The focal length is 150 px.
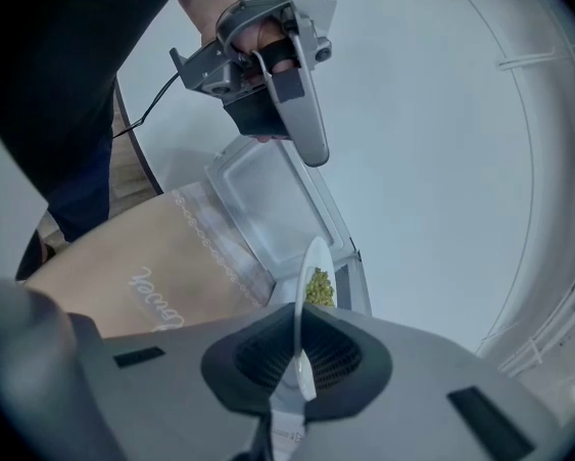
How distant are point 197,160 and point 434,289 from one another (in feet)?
4.29

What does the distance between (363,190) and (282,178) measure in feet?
1.19

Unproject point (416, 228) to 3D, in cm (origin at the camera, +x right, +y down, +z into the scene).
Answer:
(52.0, -0.8, 50.6)

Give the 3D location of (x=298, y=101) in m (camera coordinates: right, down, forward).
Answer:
(0.007, -0.100, 0.100)

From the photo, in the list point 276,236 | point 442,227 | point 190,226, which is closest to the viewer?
point 190,226

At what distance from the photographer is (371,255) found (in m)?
0.60

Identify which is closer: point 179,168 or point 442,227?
point 442,227

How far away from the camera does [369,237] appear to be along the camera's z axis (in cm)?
57.3

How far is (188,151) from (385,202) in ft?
2.89

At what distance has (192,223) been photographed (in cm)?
28.8

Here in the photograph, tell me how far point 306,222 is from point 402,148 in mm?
471

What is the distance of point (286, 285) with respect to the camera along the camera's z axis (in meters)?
0.39

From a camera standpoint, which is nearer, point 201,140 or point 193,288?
point 193,288

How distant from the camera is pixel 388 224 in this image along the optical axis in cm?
53.6

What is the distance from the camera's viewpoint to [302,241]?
35.3 centimetres

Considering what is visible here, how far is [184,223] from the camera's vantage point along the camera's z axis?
0.897 ft

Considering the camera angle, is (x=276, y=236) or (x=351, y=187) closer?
(x=276, y=236)

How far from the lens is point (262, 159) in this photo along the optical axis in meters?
0.30

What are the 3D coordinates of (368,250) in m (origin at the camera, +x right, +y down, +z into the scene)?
(0.338, 0.087, 0.594)

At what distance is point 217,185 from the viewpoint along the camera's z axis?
13.63 inches

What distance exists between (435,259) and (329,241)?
612 millimetres

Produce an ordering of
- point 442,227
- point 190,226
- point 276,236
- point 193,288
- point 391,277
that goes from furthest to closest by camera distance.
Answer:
point 391,277, point 442,227, point 276,236, point 190,226, point 193,288

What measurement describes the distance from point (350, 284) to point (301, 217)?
0.17m
